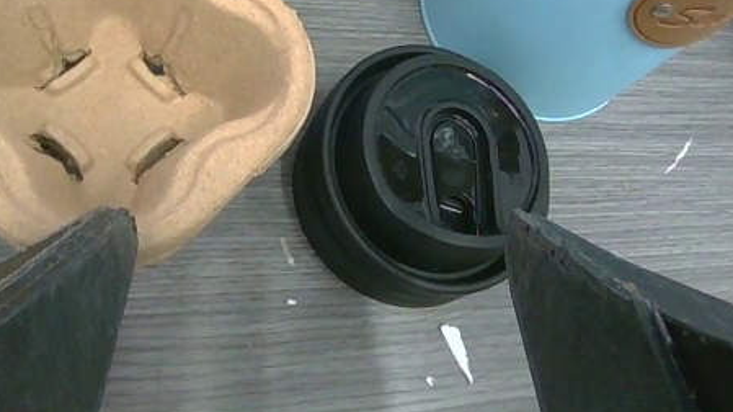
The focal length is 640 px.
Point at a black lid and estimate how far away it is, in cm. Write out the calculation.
Location: (422, 149)
Edge pixels: (352, 285), (489, 71)
Apparent size = sqrt((489 - 352)^2 + (285 - 71)^2) = 254 px
Physical size ≈ 8.8 cm
Depth = focal length * physical size / apparent size = 640 * 8.8 / 254 = 22.2 cm
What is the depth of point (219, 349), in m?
0.209
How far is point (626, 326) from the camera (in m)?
0.092
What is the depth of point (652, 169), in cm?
28.2
